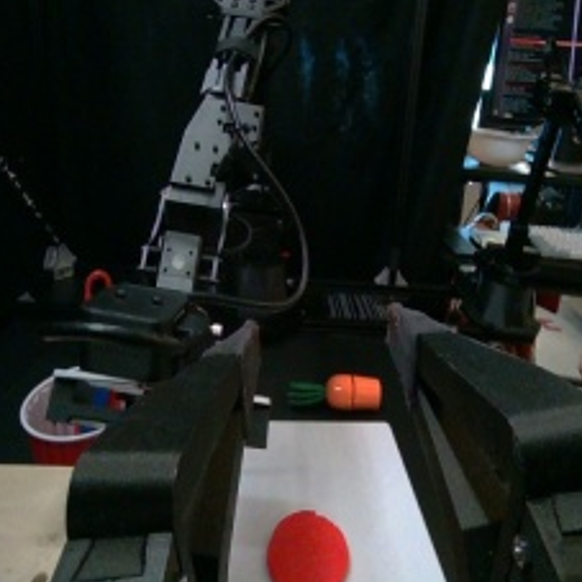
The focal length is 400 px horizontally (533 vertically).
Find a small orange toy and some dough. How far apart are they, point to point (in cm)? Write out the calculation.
Small orange toy: pixel (349, 393), depth ≈ 52.8 cm
Dough: pixel (308, 552), depth ≈ 35.3 cm
Offset in the image plane ≈ 8.3 cm
Depth offset = 52.8 - 35.3 = 17.5 cm
Straight-line distance = √(offset in the image plane² + depth offset²) = √(8.3² + 17.5²) = 19.4 cm
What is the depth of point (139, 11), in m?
0.783
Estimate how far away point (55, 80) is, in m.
0.799
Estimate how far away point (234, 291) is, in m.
0.688
